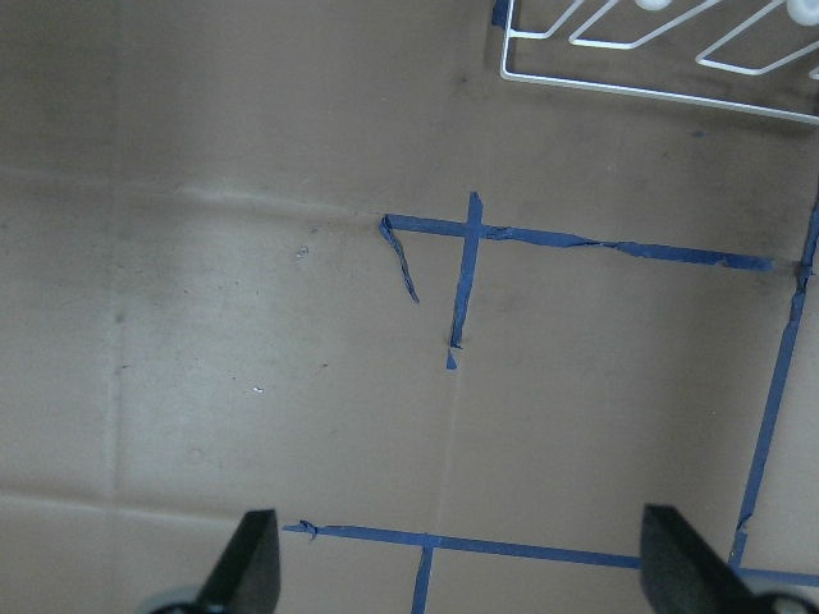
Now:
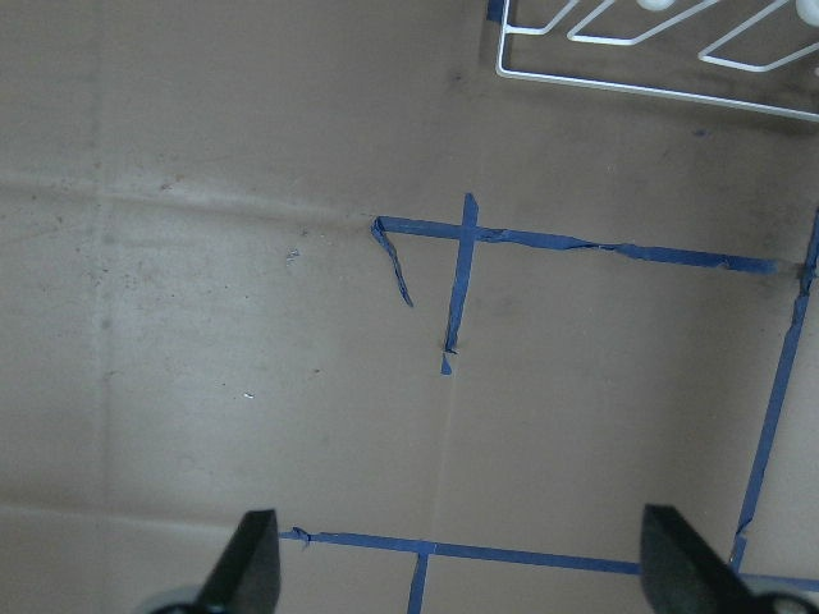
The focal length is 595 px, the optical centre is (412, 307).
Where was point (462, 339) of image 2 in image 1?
[467, 335]
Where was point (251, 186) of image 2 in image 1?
[262, 184]
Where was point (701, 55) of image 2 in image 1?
[699, 59]
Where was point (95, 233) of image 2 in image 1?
[110, 230]
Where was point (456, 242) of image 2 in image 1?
[461, 239]
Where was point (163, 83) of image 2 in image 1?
[178, 85]
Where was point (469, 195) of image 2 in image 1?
[474, 193]
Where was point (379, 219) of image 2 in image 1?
[386, 217]
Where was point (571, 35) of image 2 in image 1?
[572, 39]
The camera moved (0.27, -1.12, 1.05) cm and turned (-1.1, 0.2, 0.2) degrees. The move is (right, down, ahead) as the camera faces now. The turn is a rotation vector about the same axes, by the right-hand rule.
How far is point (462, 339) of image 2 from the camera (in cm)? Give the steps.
Match in image 1: (467, 335)
Lens distortion: small
With the camera's turn undone = (467, 335) rotated by (1.1, -0.2, -0.2) degrees = (465, 323)
Shift in y = 323 - 339 = -16 px
Pixels from centre = 323 - 307 = 16 px
Depth = (focal length · move down - pixels from centre · move ahead) / shift = (595 · (-1.12) - 16 · 1.05) / (-16) = (-666.4 - 16.8) / (-16) = -683.2 / (-16) = 42.7 cm
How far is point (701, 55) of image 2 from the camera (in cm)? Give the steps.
Match in image 1: (699, 59)
Lens distortion: small
With the camera's turn undone = (699, 59) rotated by (1.1, -0.2, -0.2) degrees = (698, 45)
Shift in y = 45 - 55 = -10 px
Pixels from centre = 45 - 307 = -262 px
Depth = (focal length · move down - pixels from centre · move ahead) / shift = (595 · (-1.12) - (-262) · 1.05) / (-10) = (-666.4 - (-275.1)) / (-10) = -391.3 / (-10) = 39.1 cm
